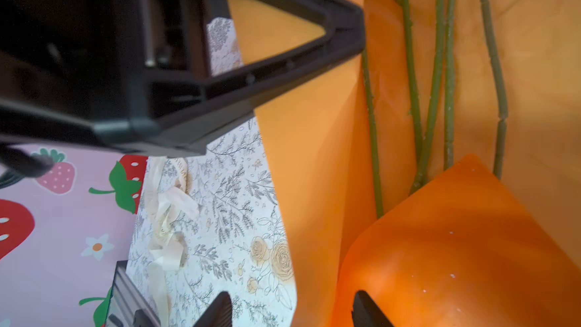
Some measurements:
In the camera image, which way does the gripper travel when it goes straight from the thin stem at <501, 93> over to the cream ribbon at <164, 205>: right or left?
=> left
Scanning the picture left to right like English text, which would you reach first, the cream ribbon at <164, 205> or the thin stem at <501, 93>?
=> the cream ribbon
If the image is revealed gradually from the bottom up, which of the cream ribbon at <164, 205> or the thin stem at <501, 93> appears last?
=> the thin stem
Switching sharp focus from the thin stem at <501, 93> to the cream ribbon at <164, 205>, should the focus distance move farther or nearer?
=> farther
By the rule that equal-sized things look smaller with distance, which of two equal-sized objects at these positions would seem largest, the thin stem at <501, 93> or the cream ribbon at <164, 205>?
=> the thin stem
